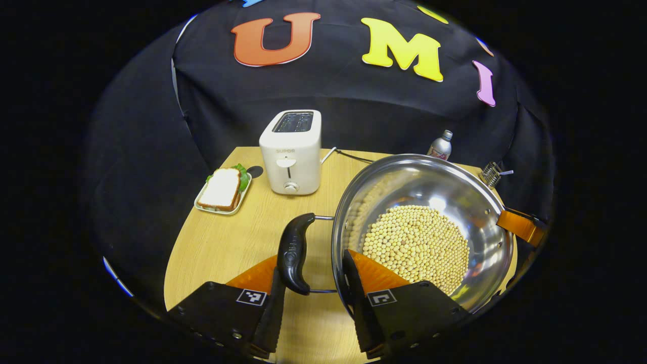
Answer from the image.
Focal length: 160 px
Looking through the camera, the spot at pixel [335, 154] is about 20.4 in away.
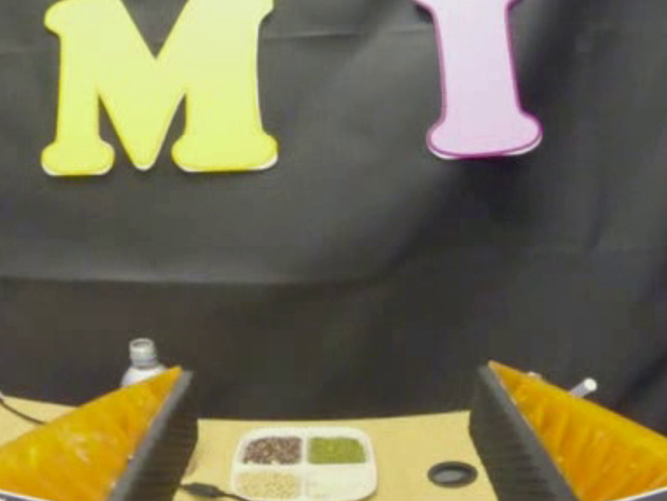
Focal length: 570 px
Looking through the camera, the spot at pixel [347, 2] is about 28.5 in away.
